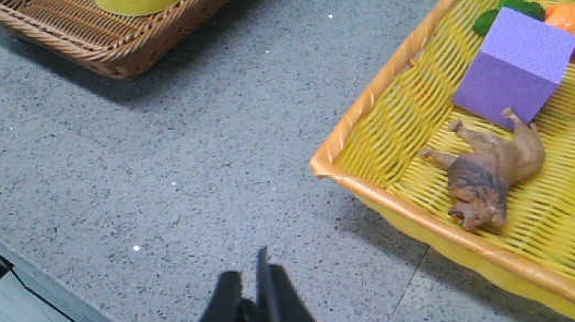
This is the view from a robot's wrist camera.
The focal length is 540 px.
Query: Edge to edge, how wide is the purple block? Measure in centimeters. Number only.
Result: 5.7
Query: If I drew a straight line from the carrot at <573, 18> to the purple block at <520, 63>, how long would it be? Measure in centimeters. Number only.
Result: 11.0
Query: What's nearer the camera in this picture, the purple block or the carrot?
Result: purple block
